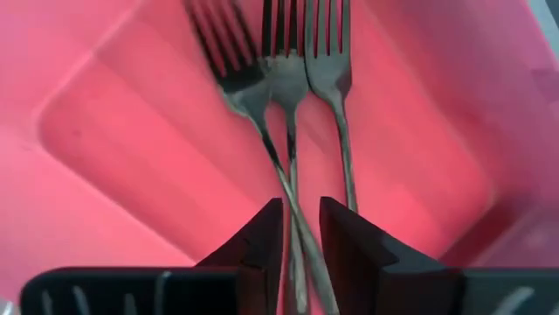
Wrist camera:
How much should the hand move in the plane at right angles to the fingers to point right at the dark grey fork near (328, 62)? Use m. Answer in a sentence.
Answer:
I'd say 0.016 metres to the right and 0.051 metres up.
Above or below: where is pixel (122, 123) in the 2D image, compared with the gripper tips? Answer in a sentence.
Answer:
In the 2D image, pixel (122, 123) is above the gripper tips.
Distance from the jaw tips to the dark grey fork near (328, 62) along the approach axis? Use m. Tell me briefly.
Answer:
0.061 metres forward.
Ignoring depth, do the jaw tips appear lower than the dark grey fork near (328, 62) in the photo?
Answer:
Yes.
